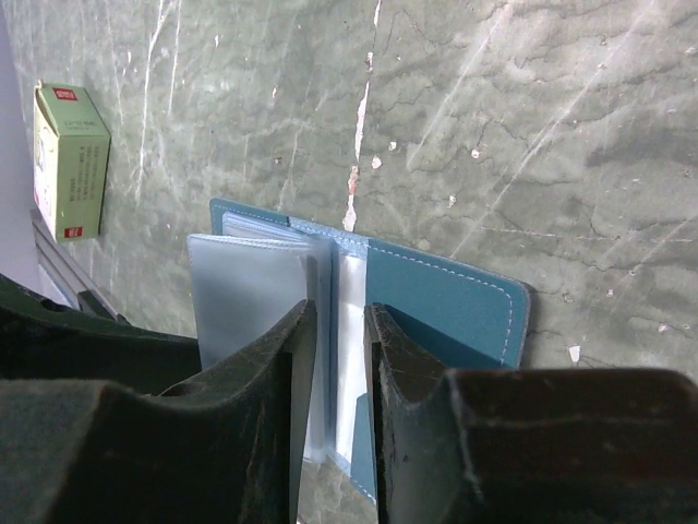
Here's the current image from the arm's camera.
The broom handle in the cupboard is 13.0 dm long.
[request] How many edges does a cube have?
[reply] A cube has 12 edges.
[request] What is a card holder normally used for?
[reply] It is used to store and carry cards.
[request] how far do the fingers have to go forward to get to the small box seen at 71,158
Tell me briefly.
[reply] Estimated 6.3 in.
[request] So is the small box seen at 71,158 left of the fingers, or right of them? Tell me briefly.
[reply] From what I can see, left.
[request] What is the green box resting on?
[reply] The green box is resting on a grey-green, marble-like surface.
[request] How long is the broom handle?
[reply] The broom handle is 13.0 dm long.
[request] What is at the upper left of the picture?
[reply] It is a small green box with red labels.
